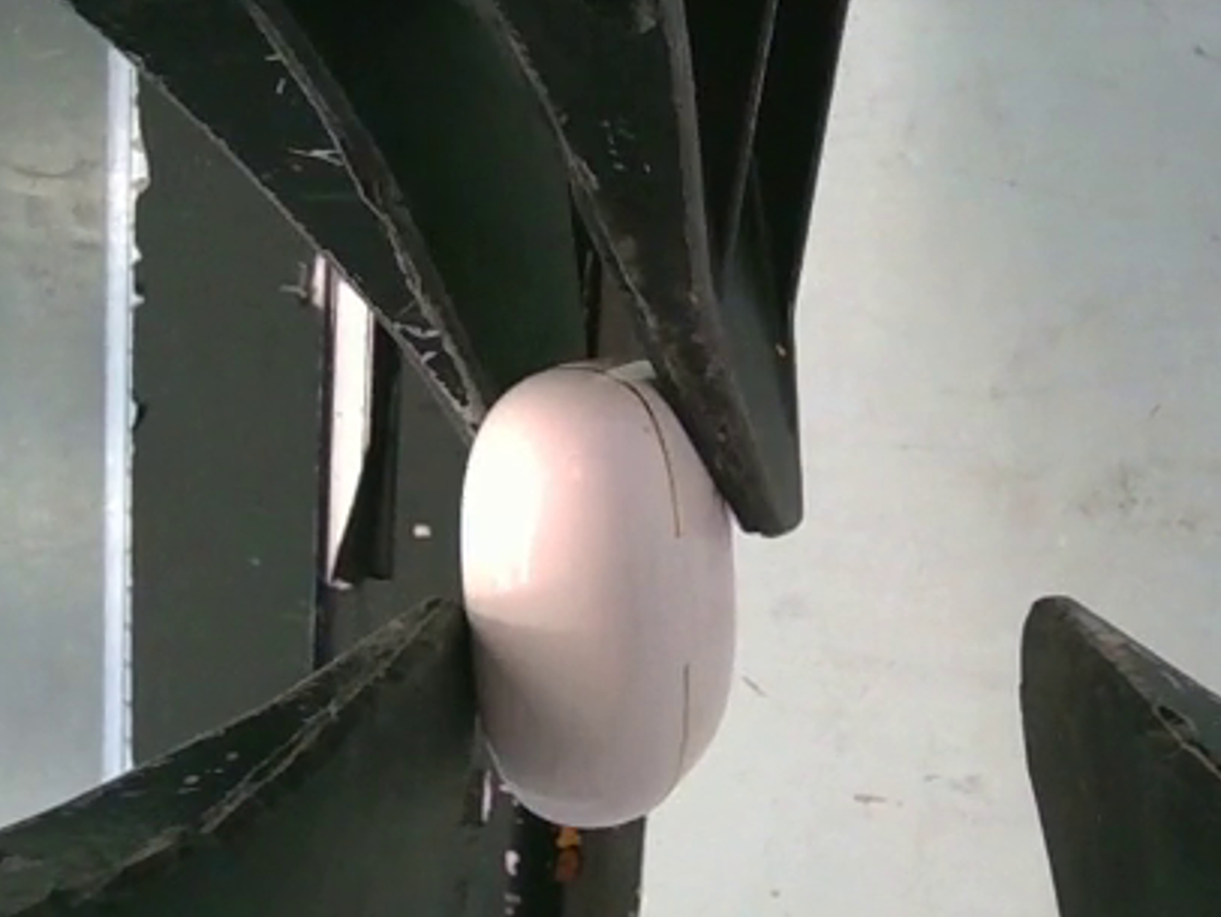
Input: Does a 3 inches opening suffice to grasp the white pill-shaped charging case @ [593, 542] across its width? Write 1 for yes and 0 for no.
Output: 1
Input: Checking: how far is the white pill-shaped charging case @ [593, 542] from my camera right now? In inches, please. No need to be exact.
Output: 5 inches
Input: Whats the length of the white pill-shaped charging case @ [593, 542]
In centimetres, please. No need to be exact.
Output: 5 centimetres
